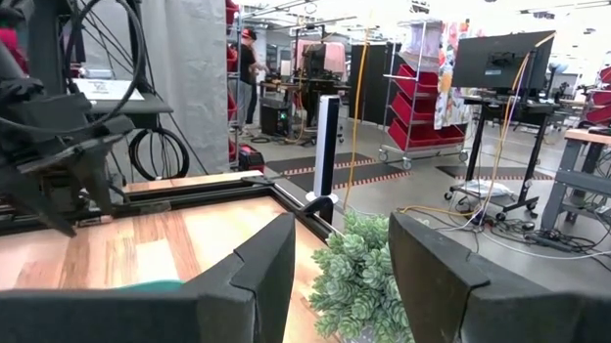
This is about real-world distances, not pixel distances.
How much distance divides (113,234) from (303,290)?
12.81 inches

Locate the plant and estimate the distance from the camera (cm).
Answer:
[359, 274], 26.8 cm

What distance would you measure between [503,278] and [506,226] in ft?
10.03

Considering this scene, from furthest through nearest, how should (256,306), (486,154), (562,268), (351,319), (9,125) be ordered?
(486,154) → (562,268) → (9,125) → (351,319) → (256,306)

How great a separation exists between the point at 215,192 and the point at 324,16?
203.11 inches

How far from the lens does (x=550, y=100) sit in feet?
8.09

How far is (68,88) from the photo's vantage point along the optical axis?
0.49 metres

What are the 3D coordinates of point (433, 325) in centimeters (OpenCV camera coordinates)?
(3.0, 3.7, 7.4)

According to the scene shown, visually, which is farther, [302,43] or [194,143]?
[302,43]

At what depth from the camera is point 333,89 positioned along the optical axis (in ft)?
16.43

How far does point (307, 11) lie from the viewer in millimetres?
5101

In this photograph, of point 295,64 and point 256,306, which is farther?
point 295,64

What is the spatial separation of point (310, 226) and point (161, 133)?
98.6 cm

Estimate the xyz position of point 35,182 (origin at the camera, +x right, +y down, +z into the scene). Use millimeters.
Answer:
(-257, 10, 303)

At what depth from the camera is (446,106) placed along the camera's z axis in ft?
12.15

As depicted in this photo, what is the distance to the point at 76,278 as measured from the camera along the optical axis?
0.40 m

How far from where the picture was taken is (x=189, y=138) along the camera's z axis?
220.5cm

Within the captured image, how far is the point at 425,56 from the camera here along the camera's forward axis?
3.59 meters
